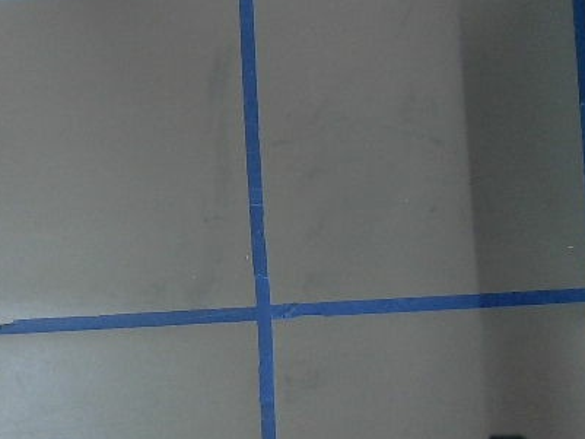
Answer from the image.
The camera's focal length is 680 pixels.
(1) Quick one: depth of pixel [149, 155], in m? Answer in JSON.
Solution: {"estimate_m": 0.478}
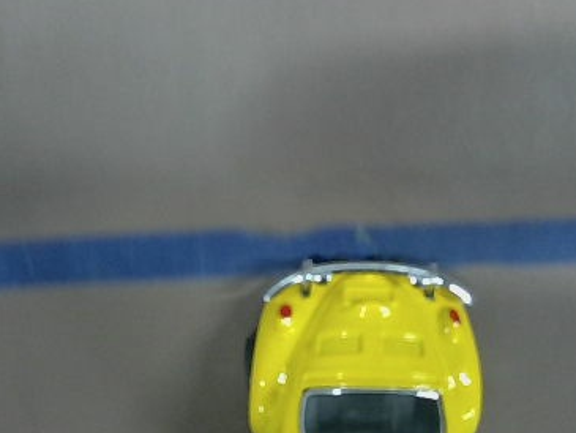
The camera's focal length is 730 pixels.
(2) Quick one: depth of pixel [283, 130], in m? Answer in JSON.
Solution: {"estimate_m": 0.157}
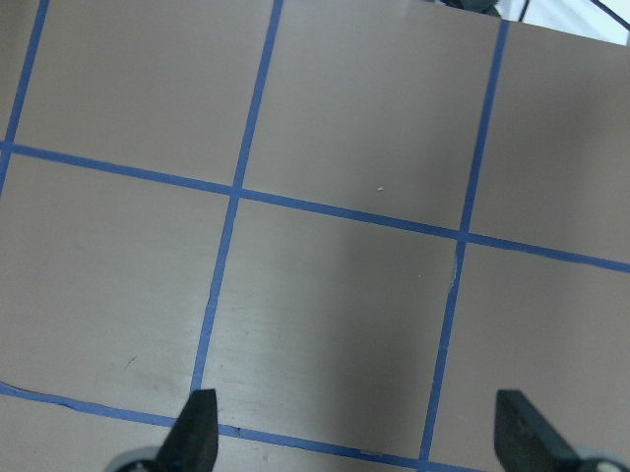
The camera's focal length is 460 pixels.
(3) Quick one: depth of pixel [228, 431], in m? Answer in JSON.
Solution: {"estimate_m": 0.466}
